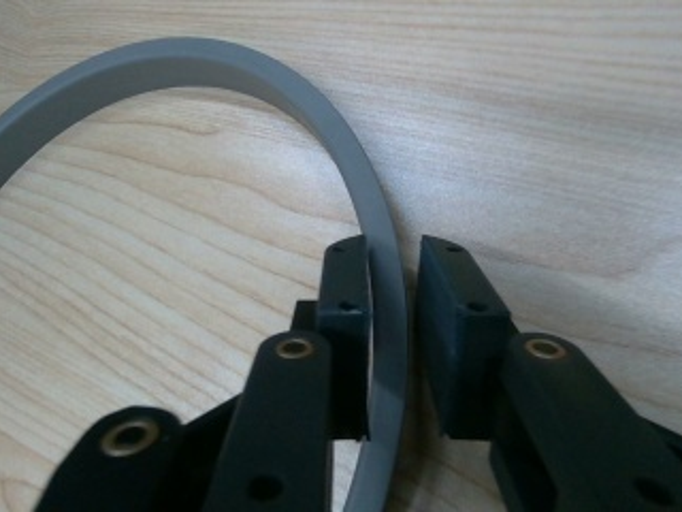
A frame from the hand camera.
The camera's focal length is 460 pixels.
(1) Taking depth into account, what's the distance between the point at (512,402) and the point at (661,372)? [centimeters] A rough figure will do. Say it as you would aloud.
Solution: Five centimetres.
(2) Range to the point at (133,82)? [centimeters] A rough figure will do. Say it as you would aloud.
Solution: Eighteen centimetres.
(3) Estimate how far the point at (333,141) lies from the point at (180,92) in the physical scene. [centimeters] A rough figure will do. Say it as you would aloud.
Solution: Eight centimetres.
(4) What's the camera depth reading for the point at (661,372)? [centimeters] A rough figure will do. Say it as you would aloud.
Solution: Nine centimetres.
